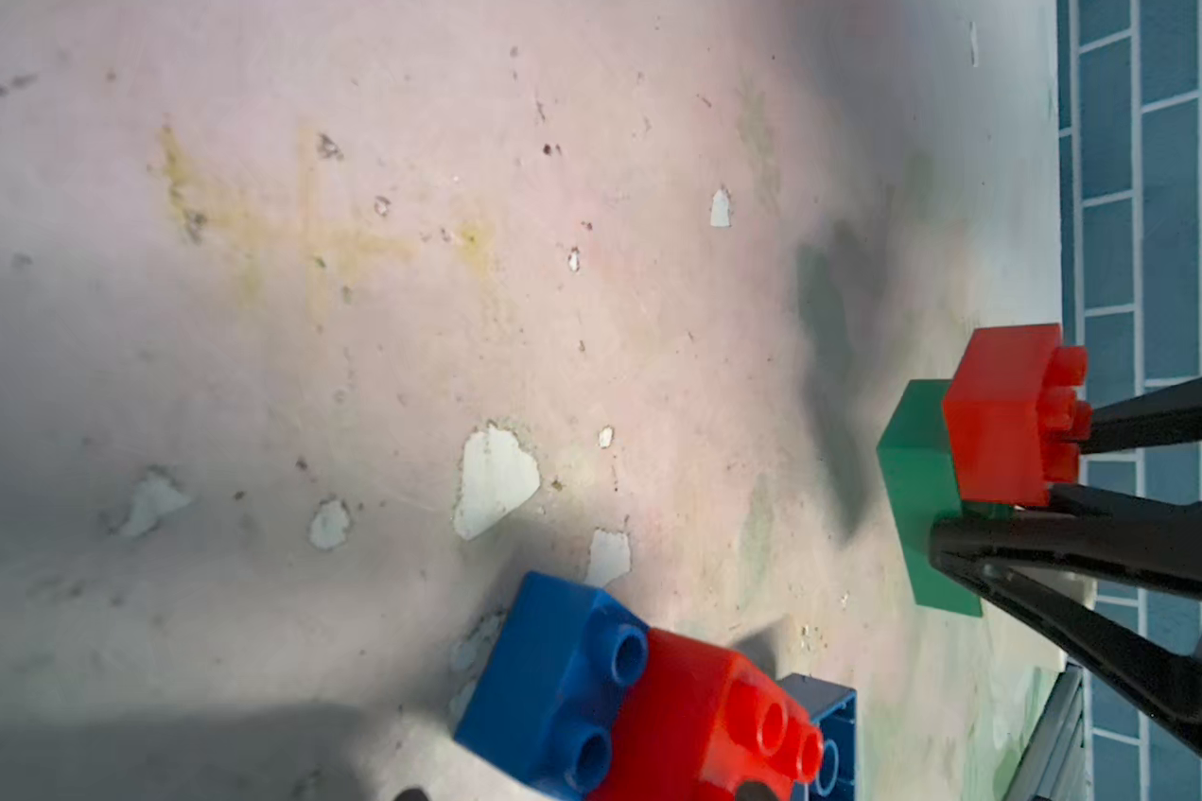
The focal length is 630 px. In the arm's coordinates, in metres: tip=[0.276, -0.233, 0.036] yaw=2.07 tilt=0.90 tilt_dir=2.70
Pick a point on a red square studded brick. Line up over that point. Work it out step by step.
Red square studded brick: at (693, 750)
Spot straight below the gripper: (552, 777)
Error right in the picture ≈ 0.017 m
Error up in the picture ≈ 0.002 m
Picture right, in the arm's axes = (cos(yaw), sin(yaw)) = (cos(2.07), sin(2.07)) = (-0.479, 0.878)
Picture up, in the arm's axes = (-sin(yaw), cos(yaw)) = (-0.878, -0.479)
Move = error right × picture right + error up × picture up = 0.017 × (-0.479, 0.878) + 0.002 × (-0.878, -0.479) = (-0.010, 0.014) m
Goal = tip + move = (0.276, -0.233) + (-0.010, 0.014) = (0.266, -0.219) m
Distance to move = √((-0.010)² + 0.014²) = 0.017 m
Already lined up (within 0.02 m)? 0.017 < 0.02, so yes
